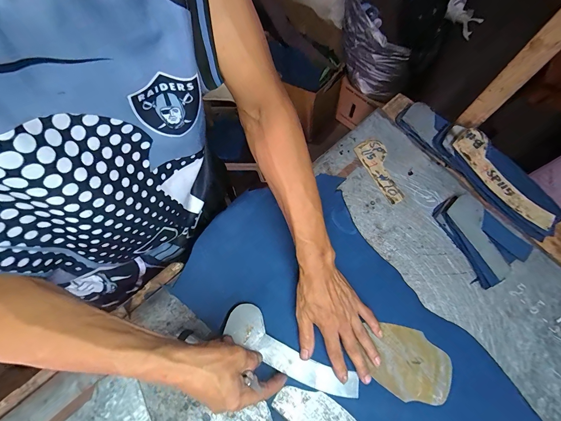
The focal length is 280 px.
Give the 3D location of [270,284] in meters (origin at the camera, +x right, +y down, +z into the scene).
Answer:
(-0.015, 0.115, 0.431)

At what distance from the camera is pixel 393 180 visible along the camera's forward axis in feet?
1.651

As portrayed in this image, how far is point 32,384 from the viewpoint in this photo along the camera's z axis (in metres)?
0.380

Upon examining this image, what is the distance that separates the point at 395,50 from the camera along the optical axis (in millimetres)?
1119

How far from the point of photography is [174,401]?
1.248 feet

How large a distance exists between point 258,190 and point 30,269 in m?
0.284

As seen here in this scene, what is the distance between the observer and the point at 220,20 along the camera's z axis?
23.7 cm

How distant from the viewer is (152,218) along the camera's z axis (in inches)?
13.24

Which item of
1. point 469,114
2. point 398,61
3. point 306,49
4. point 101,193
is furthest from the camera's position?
point 306,49

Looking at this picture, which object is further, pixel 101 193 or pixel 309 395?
pixel 309 395

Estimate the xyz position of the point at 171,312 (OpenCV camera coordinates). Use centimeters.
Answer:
(-16.1, 15.1, 41.6)

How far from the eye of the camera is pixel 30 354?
27.1 cm

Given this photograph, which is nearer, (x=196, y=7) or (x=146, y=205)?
(x=196, y=7)

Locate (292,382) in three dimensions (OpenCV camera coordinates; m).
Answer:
(0.016, 0.239, 0.390)

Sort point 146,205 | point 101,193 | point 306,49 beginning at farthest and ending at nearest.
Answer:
1. point 306,49
2. point 146,205
3. point 101,193

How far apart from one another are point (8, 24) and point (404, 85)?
1.324 meters

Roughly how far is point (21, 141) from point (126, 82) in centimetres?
8.4

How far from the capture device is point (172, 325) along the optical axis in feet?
1.349

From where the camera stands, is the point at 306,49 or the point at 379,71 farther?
the point at 306,49

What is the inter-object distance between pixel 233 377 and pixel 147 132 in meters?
0.282

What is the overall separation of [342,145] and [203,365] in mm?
417

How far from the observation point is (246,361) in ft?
1.119

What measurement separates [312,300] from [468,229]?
0.964ft
